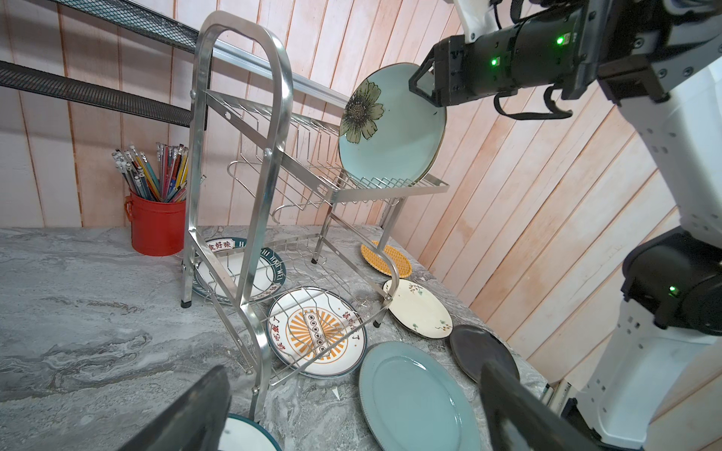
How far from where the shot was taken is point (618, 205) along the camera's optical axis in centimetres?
60.7

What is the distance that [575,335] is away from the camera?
0.666m

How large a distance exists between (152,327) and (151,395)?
0.104 m

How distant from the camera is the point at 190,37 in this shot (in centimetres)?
41.6

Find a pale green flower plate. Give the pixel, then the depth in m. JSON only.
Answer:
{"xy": [390, 125], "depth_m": 0.451}

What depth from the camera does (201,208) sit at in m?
0.644

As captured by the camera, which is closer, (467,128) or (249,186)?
(249,186)

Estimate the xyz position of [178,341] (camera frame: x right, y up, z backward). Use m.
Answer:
(-0.270, -0.157, -0.390)

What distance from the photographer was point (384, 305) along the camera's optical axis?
54.2 centimetres

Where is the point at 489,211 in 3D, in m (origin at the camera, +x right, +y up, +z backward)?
(0.438, 0.065, -0.816)

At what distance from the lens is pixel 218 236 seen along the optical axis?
2.053 ft

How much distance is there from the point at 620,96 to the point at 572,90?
72mm

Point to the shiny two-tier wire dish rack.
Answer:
[390, 191]

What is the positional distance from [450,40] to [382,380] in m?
0.486

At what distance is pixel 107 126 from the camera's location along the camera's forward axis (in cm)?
47.2

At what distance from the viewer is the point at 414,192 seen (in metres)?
0.327

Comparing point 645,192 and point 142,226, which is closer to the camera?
point 142,226

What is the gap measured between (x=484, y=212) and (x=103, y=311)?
0.939 meters

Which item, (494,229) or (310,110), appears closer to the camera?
(310,110)
